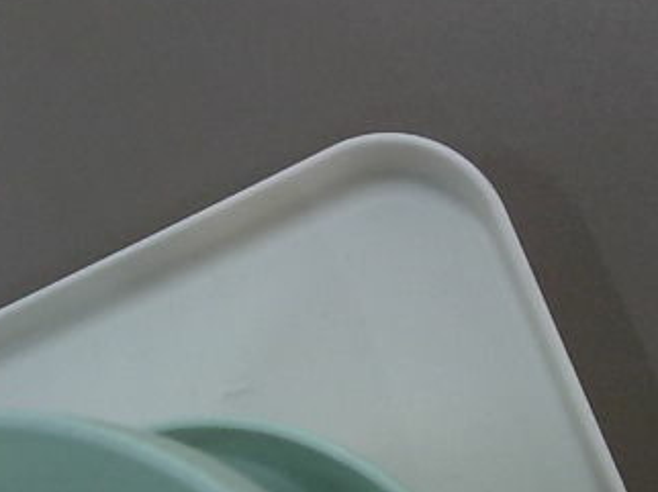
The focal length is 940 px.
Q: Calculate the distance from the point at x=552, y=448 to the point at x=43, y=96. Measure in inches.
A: Roughly 7.3 in.
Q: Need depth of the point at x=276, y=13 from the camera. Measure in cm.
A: I'd estimate 27.5 cm.
